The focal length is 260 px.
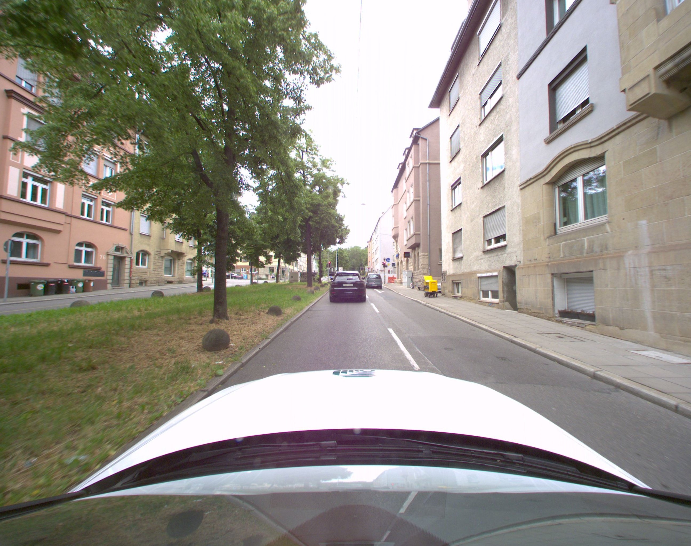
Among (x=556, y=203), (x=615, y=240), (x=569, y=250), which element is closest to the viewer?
(x=615, y=240)

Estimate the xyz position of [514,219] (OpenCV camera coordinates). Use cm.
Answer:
(654, -202, 1029)

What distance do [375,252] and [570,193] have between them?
61.3 m

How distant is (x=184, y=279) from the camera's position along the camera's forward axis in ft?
94.2

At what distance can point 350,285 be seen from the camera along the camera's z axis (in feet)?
43.5

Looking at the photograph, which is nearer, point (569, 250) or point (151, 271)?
point (569, 250)

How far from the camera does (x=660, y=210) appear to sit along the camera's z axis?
5.45 metres

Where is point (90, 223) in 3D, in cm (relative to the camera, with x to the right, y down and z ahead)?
(-1841, -337, 1833)

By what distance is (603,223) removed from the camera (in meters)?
6.65

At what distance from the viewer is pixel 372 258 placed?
7970 cm

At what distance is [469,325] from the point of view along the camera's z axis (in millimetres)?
8327

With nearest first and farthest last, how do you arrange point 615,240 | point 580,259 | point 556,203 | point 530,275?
point 615,240 < point 580,259 < point 556,203 < point 530,275

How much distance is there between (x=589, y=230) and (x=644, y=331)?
2799 millimetres

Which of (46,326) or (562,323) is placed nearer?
(46,326)

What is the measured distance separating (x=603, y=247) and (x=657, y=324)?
2.13 metres

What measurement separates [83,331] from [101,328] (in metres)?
0.45

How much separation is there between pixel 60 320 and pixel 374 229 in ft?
214

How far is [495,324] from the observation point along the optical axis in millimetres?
7963

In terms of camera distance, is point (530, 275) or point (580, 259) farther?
point (530, 275)

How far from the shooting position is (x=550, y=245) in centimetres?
842

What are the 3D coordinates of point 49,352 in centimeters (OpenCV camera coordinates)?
(-437, 116, 376)

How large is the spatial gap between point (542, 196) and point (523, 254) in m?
2.12

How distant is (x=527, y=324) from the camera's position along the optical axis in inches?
308
